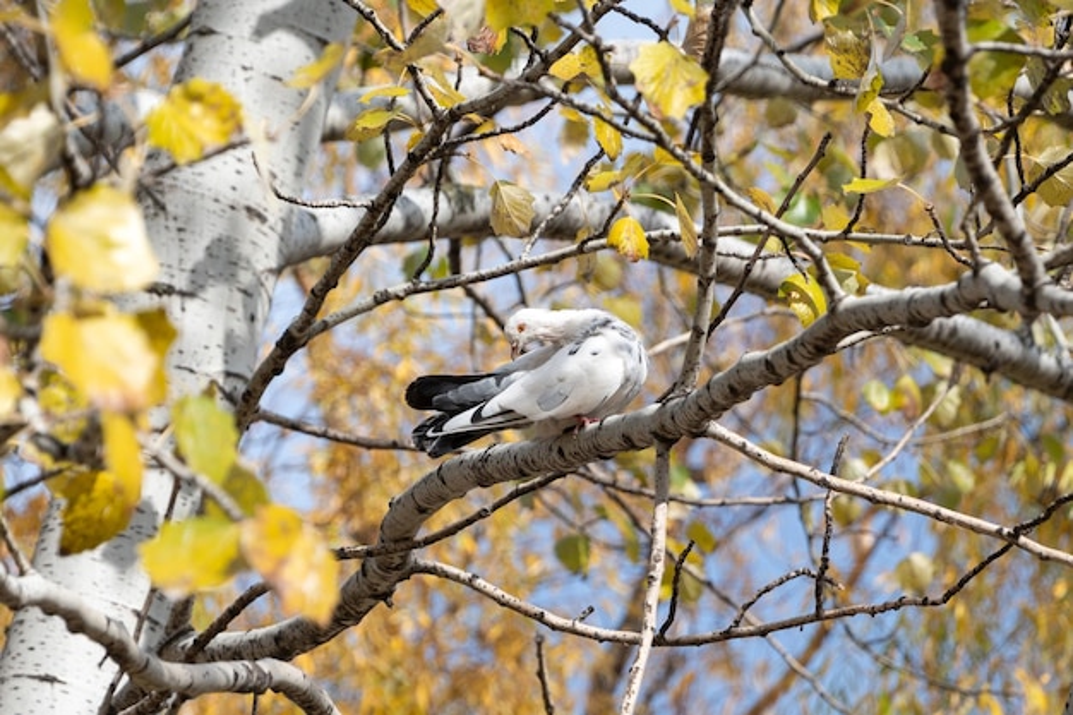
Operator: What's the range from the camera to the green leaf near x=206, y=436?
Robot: 119cm
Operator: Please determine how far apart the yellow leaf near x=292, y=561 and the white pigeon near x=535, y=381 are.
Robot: 74cm
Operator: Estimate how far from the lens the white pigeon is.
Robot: 189cm
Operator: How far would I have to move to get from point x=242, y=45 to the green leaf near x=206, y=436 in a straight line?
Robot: 97cm
